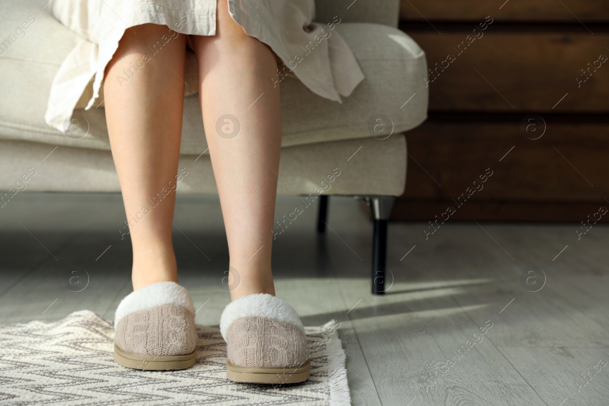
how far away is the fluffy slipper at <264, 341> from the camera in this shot 88.1cm
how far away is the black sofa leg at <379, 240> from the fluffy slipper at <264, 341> 47.4cm
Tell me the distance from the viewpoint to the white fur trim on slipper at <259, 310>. 91.9cm
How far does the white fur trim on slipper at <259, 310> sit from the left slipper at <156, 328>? 12.9cm
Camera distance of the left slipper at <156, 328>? 90.9cm
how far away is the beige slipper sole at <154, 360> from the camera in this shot 90.8cm
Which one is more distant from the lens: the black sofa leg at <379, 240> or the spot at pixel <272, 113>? The black sofa leg at <379, 240>
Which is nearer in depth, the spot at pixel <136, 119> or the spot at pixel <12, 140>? The spot at pixel <136, 119>
